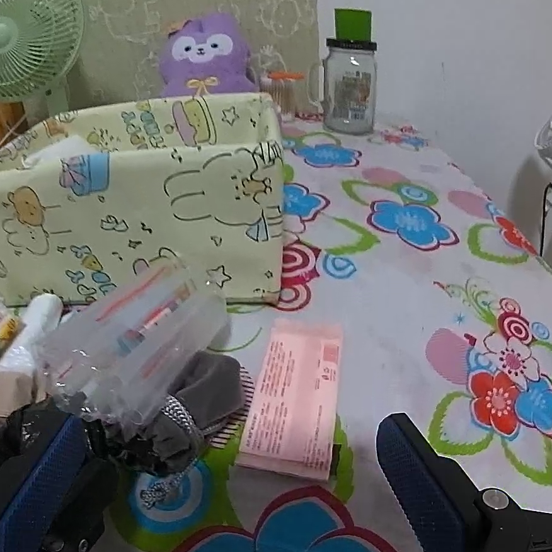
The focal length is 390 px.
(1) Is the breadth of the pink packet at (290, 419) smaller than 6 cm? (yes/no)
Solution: yes
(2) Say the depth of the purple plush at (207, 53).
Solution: roughly 47.1 cm
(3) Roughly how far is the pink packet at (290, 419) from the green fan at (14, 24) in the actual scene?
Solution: roughly 52.8 cm
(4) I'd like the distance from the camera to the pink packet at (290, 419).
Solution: roughly 16.3 cm
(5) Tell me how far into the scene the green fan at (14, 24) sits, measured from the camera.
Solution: roughly 33.0 cm
